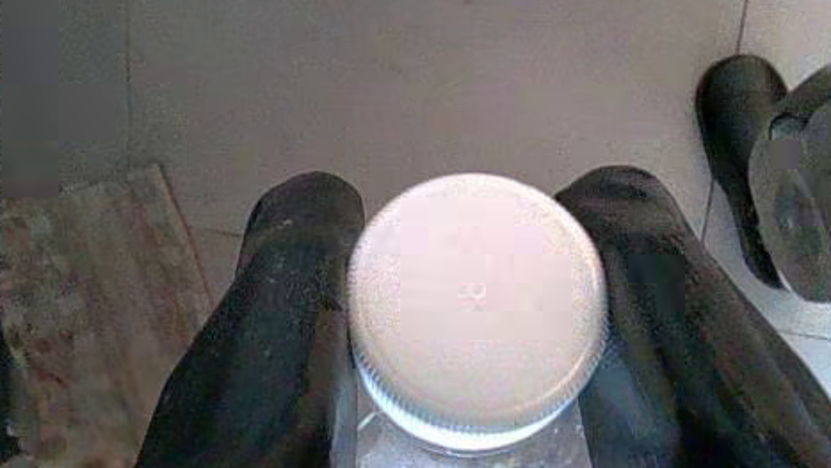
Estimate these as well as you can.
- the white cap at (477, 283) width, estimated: 2.6 centimeters
